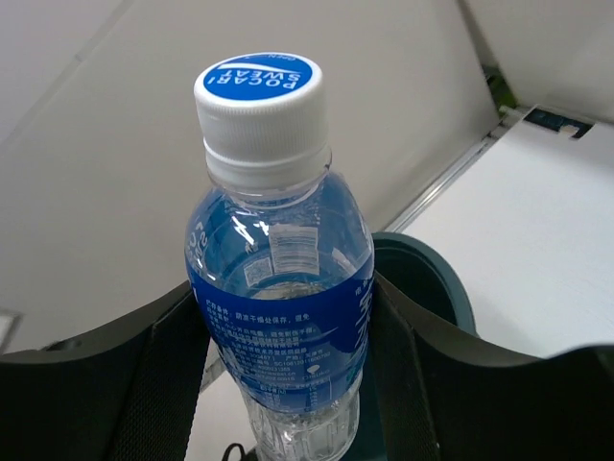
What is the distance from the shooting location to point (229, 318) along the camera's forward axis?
10.3 cm

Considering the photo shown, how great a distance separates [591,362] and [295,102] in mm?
69

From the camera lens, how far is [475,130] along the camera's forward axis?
72.7cm

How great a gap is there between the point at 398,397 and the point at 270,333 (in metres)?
0.04

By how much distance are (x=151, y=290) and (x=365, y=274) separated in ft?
2.11

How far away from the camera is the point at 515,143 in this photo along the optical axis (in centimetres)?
62.8

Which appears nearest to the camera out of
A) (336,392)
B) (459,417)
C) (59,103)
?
(459,417)

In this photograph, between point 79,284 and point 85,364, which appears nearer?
point 85,364

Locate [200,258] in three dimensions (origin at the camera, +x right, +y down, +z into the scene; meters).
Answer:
(-0.030, 0.006, 0.105)

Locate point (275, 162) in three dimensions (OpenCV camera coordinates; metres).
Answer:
(-0.007, -0.017, 0.088)

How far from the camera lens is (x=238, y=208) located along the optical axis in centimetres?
10.2

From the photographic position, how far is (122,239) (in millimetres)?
600

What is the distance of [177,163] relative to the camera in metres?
0.57

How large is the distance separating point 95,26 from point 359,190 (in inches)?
18.53

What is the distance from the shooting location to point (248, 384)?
0.13 meters

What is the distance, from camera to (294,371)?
11.4 cm

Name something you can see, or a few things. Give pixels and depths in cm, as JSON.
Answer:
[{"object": "bottle", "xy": [283, 318], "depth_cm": 10.0}, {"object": "bin", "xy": [436, 282], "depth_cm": 33.5}]

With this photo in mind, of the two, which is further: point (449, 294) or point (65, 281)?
point (65, 281)
